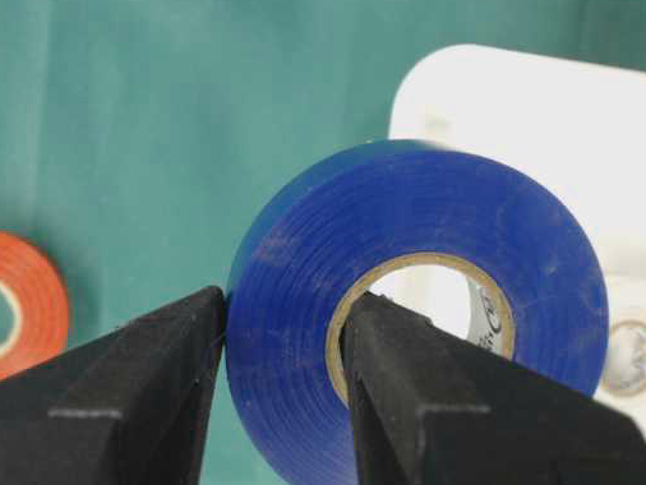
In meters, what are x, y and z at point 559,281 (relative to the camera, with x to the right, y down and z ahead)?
(0.042, 0.007, 0.150)

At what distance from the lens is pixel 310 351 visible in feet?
0.482

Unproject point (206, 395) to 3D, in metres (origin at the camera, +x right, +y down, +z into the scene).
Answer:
(-0.021, 0.027, 0.145)

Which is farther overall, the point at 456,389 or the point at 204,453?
the point at 204,453

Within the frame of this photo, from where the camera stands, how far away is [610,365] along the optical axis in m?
0.391

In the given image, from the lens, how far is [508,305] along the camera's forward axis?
15.0 centimetres

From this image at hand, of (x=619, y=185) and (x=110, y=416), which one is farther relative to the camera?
(x=619, y=185)

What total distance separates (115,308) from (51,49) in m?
0.111

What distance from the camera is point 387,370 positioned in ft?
0.351

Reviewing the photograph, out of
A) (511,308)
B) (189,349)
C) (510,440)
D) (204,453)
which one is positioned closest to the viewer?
(510,440)

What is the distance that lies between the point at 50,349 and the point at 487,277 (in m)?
0.237

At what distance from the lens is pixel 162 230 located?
0.356 meters

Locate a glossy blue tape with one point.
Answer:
[420, 306]

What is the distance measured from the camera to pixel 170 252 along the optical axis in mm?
358

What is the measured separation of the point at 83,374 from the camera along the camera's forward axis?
0.100m

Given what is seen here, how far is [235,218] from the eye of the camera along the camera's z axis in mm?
362

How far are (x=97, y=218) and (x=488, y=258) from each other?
238mm

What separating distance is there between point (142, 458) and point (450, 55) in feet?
0.874
